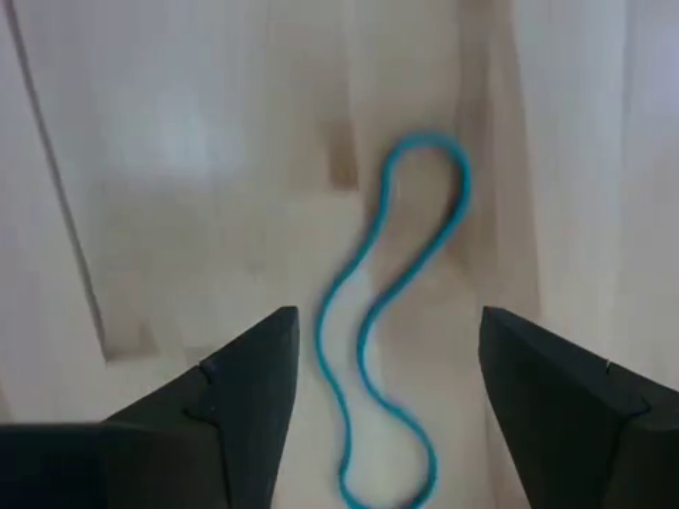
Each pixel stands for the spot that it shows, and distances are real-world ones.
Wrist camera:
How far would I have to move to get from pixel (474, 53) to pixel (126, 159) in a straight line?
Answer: 10.7 cm
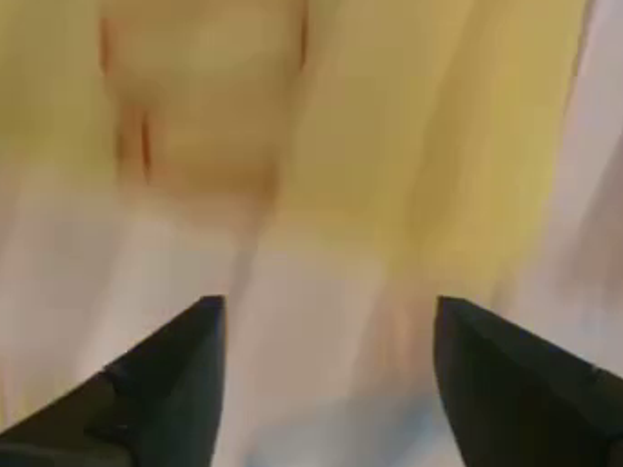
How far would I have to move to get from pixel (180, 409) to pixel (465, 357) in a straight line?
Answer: 4.4 cm
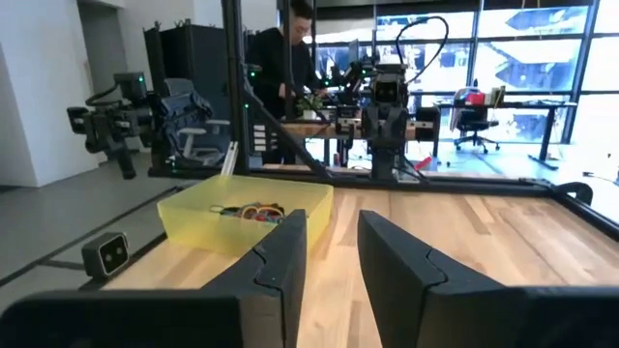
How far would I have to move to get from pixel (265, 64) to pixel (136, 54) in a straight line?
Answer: 298.0 cm
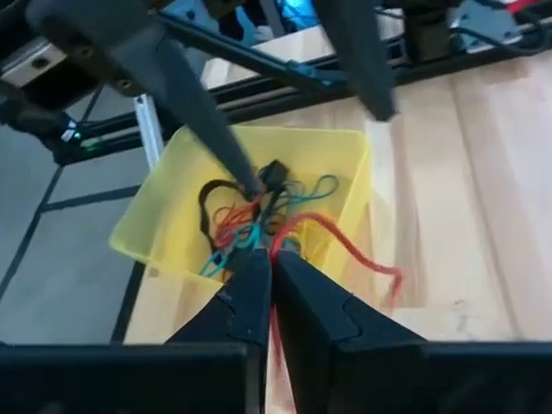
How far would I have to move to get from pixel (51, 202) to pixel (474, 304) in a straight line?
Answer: 233.7 cm
